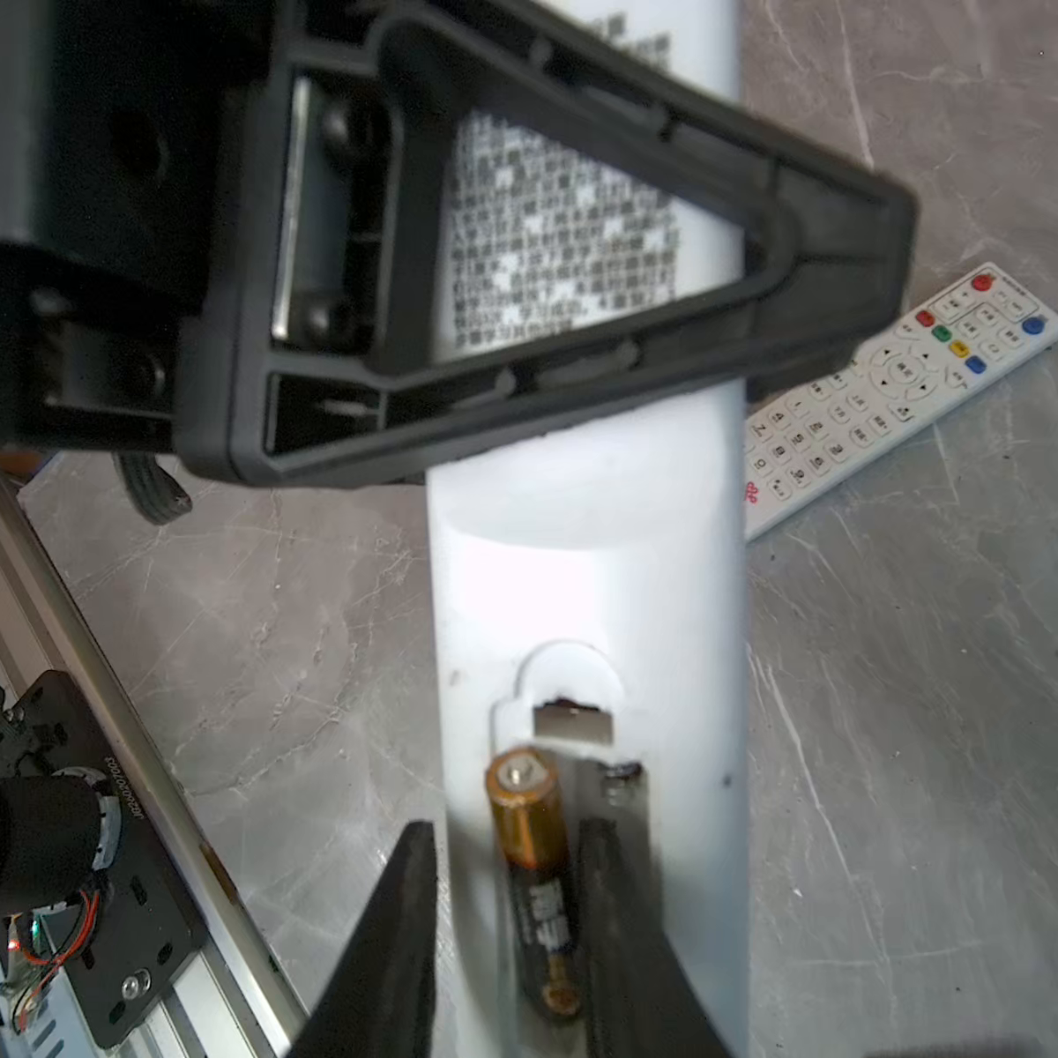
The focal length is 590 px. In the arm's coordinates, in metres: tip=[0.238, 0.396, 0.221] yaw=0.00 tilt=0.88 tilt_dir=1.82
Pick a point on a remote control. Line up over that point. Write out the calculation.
Remote control: at (587, 567)
Where the gripper would land: (510, 852)
Offset right in the image ≈ 0.018 m
Offset up in the image ≈ 0.037 m
Image right, in the arm's axes = (cos(yaw), sin(yaw)) = (cos(0.00), sin(0.00)) = (1.000, 0.000)
Image up, in the arm's axes = (-sin(yaw), cos(yaw)) = (0.000, 1.000)
Move = offset right * image right + offset up * image up = 0.018 * (1.000, 0.000) + 0.037 * (0.000, 1.000) = (0.018, 0.037) m
New position = tip + move = (0.238, 0.396) + (0.018, 0.037) = (0.256, 0.433) m
Length of the move = sqrt(0.018^2 + 0.037^2) = 0.041 m
Already lined up (within 0.02 m)? 0.041 >= 0.02, so no
